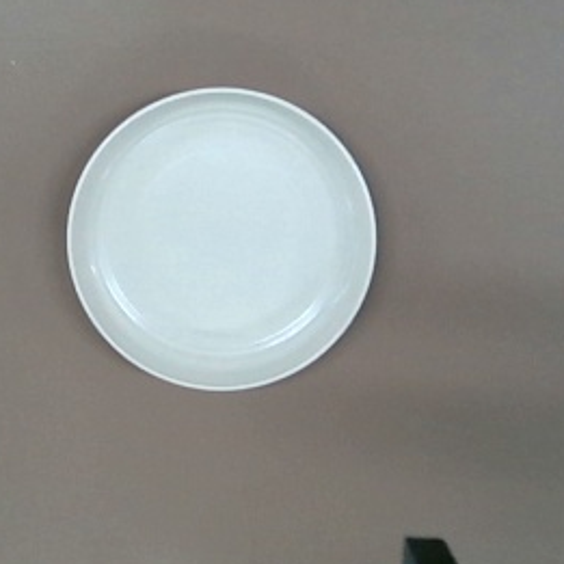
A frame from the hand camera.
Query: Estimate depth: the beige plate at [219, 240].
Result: 0.556m
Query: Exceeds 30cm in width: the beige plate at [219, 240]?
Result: No
